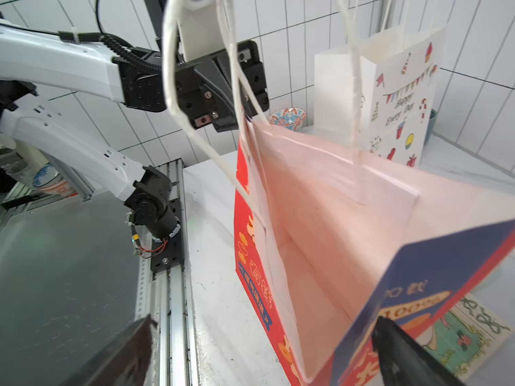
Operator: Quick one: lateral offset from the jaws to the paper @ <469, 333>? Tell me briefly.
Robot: Roughly 28.3 centimeters to the right for the paper @ <469, 333>.
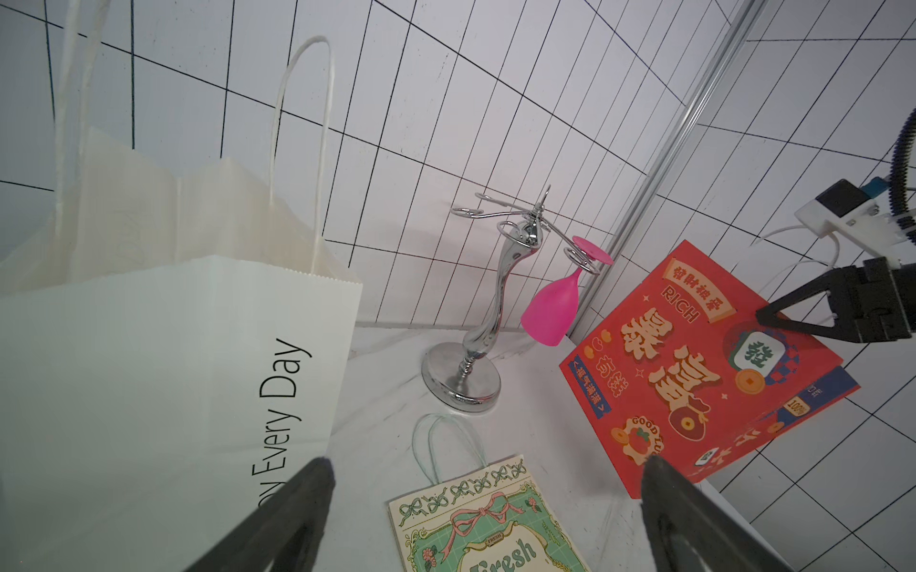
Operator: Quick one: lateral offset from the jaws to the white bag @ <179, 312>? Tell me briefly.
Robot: Roughly 12.1 centimeters to the left for the white bag.
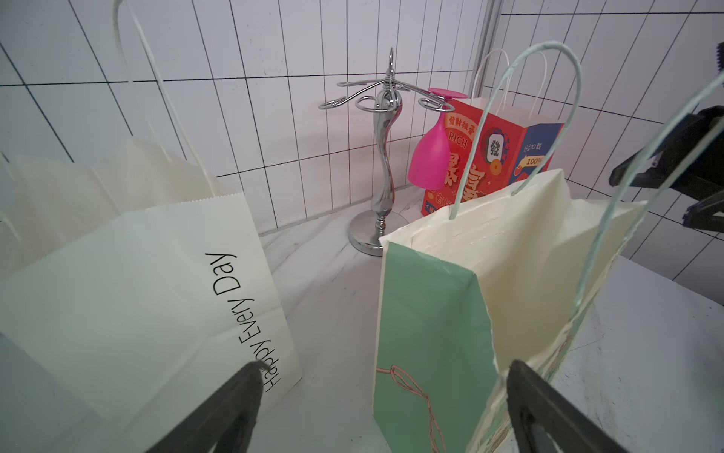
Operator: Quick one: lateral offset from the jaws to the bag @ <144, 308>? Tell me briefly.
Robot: Roughly 15.1 centimeters to the left for the bag @ <144, 308>.
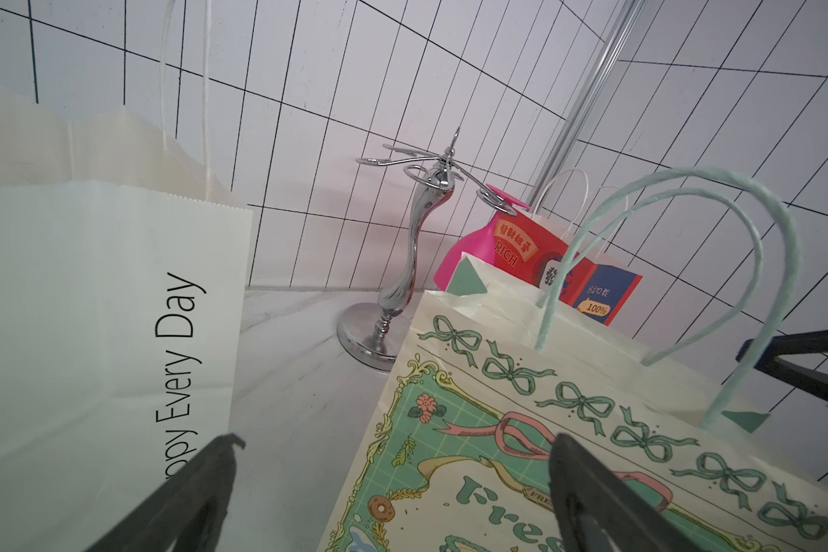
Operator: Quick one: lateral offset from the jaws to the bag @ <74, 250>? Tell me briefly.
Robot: Roughly 12.7 centimeters to the left for the bag @ <74, 250>.
